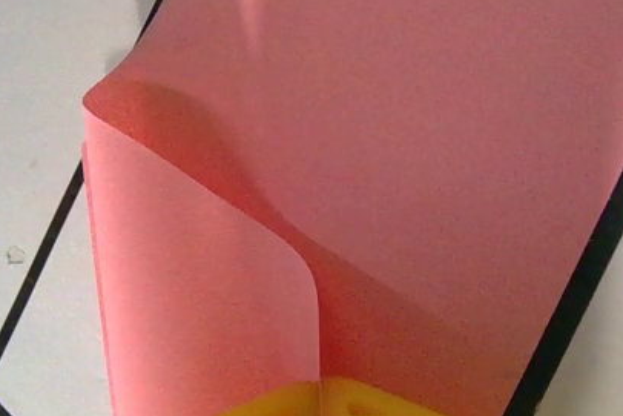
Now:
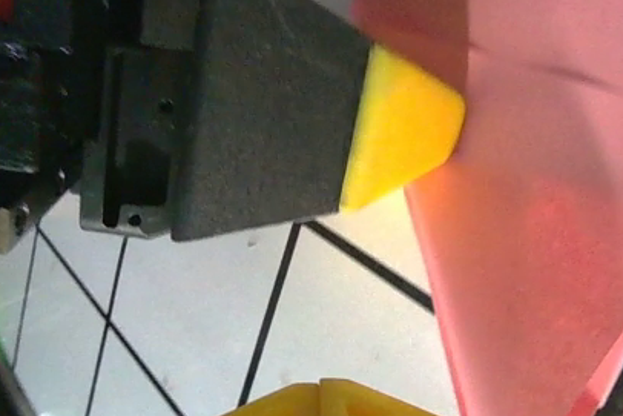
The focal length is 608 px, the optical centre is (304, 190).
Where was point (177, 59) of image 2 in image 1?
out of view
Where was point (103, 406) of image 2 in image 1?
out of view
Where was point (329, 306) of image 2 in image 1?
out of view
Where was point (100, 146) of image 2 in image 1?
out of view
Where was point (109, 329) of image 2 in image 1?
out of view
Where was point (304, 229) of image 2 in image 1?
out of view
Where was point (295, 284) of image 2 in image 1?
out of view
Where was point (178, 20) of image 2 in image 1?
out of view
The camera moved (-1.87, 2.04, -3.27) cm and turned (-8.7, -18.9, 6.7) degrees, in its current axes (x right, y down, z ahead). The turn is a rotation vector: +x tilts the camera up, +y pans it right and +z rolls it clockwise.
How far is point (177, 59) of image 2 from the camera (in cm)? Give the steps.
Match in image 1: out of view, so can't triangulate
Estimated depth ≈ 11.8 cm
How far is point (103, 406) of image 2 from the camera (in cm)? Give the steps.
Match in image 1: out of view, so can't triangulate
Estimated depth ≈ 28.7 cm
